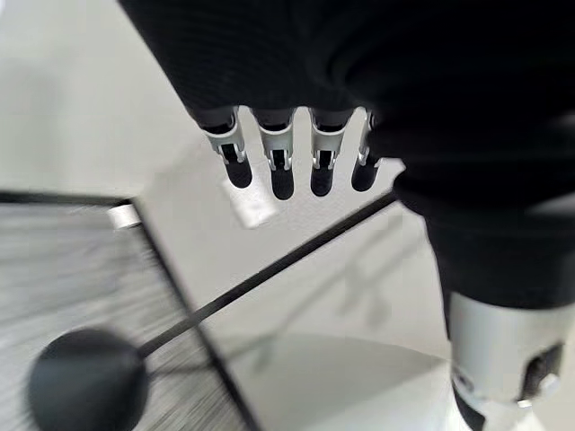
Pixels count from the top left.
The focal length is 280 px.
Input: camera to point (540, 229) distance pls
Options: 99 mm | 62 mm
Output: 62 mm
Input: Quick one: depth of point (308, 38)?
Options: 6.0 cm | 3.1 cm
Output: 6.0 cm
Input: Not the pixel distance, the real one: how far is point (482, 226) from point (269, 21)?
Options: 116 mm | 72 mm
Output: 72 mm
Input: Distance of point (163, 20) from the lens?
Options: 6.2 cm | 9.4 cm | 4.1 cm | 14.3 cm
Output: 6.2 cm
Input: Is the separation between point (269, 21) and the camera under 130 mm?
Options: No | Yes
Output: Yes
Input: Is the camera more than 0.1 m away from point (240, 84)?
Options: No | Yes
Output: No
